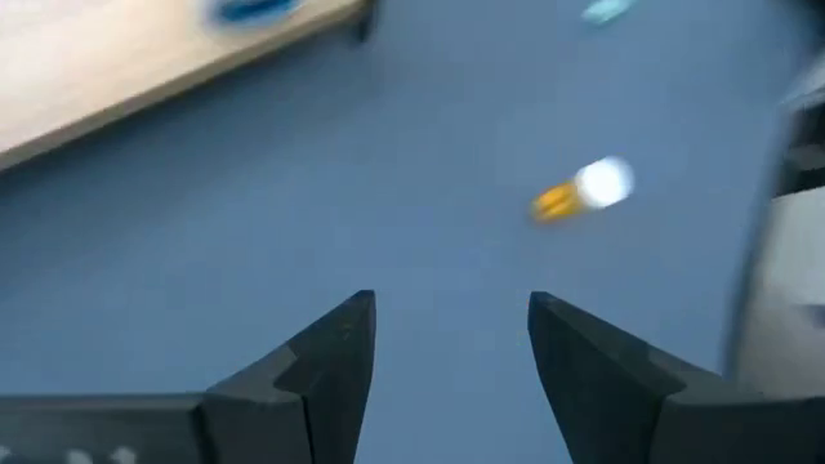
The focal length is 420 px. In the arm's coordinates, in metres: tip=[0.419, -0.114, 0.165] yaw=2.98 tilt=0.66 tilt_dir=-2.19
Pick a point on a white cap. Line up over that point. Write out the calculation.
White cap: at (603, 182)
Where the gripper would land: (352, 323)
Offset right in the image ≈ 0.129 m
Offset up in the image ≈ 0.079 m
Image right, in the arm's axes = (cos(yaw), sin(yaw)) = (cos(2.98), sin(2.98)) = (-0.987, 0.161)
Image up, in the arm's axes = (-sin(yaw), cos(yaw)) = (-0.161, -0.987)
Move = offset right × image right + offset up × image up = 0.129 × (-0.987, 0.161) + 0.079 × (-0.161, -0.987) = (-0.140, -0.057) m
Target = tip + move = (0.419, -0.114) + (-0.140, -0.057) = (0.279, -0.171) m
Length of the move = √((-0.140)² + (-0.057)²) = 0.151 m
Lined up before moving (within 0.02 m)? 0.151 ≥ 0.02, so no
